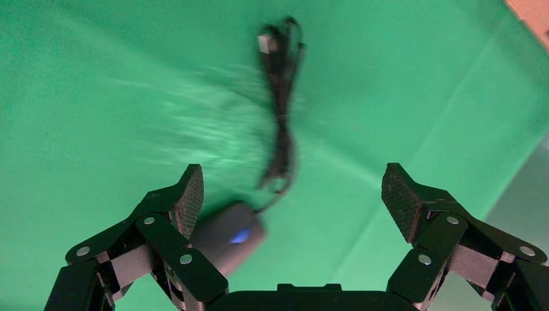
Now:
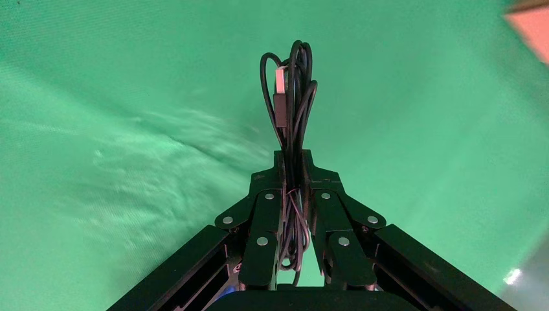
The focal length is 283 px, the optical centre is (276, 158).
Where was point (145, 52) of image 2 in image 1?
[211, 30]
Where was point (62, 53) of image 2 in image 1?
[150, 33]
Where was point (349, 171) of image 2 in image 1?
[367, 119]
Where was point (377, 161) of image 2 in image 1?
[388, 110]
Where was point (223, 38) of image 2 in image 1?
[269, 16]
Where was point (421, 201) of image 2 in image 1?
[423, 142]
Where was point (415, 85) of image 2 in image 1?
[414, 47]
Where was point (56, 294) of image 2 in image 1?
hidden
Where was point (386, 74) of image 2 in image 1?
[391, 40]
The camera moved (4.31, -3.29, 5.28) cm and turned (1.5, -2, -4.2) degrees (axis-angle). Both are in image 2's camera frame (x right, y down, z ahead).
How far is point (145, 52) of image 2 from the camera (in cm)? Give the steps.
Match in image 1: (211, 30)
Lens distortion: small
Corrected for the turn = (211, 30) rotated by (-1.5, 2, 4.2) degrees = (231, 36)
Shift in x = 231 - 145 = 86 px
Pixels from centre = 231 - 276 = -45 px
Depth = (focal length * move right - pixels from centre * move ahead) / shift = (283 * 4.31 - (-45) * 5.28) / 86 = (1219.73 - (-237.6)) / 86 = 1457.33 / 86 = 16.9 cm
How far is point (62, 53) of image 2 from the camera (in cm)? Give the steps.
Match in image 1: (150, 33)
Lens distortion: small
Corrected for the turn = (150, 33) rotated by (-1.5, 2, 4.2) degrees = (172, 35)
Shift in x = 172 - 62 = 110 px
Pixels from centre = 172 - 276 = -104 px
Depth = (focal length * move right - pixels from centre * move ahead) / shift = (283 * 4.31 - (-104) * 5.28) / 110 = (1219.73 - (-549.12)) / 110 = 1768.85 / 110 = 16.1 cm
